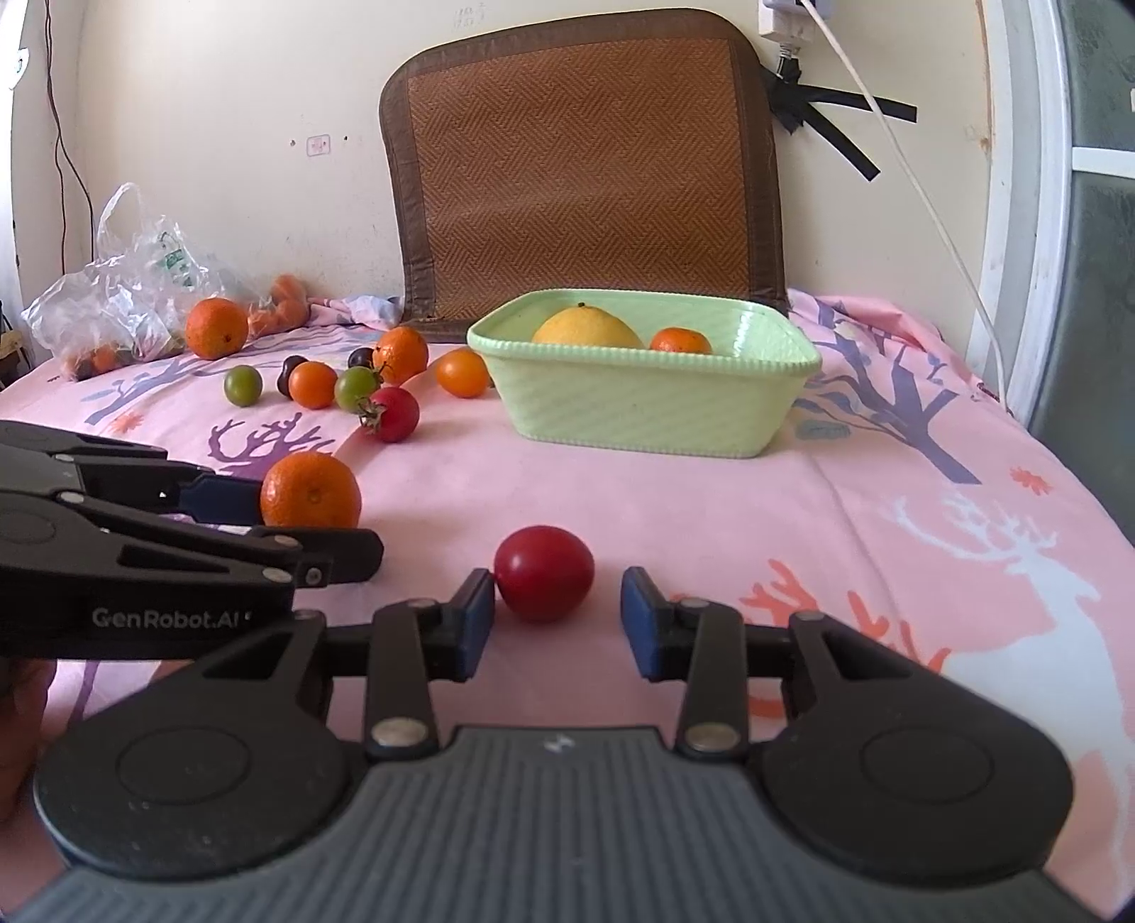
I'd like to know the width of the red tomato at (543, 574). 2.8 cm
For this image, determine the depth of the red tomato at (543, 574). 14.1 cm
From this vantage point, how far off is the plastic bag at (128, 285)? 45.8 cm
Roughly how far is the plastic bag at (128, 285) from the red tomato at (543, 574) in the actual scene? 64.4 cm
